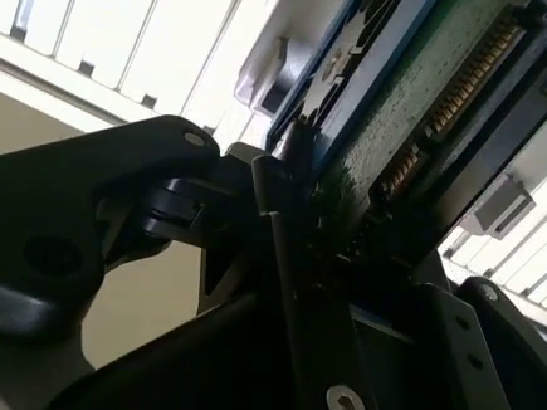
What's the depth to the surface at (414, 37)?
It's roughly 113 millimeters from the lens.
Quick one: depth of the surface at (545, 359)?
That's 98 millimeters.
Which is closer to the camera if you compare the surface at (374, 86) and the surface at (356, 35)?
Looks like the surface at (374, 86).
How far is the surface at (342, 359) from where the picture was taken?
That's 75 millimeters.
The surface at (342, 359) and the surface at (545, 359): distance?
51 millimeters
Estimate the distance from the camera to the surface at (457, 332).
Roughly 90 millimeters.
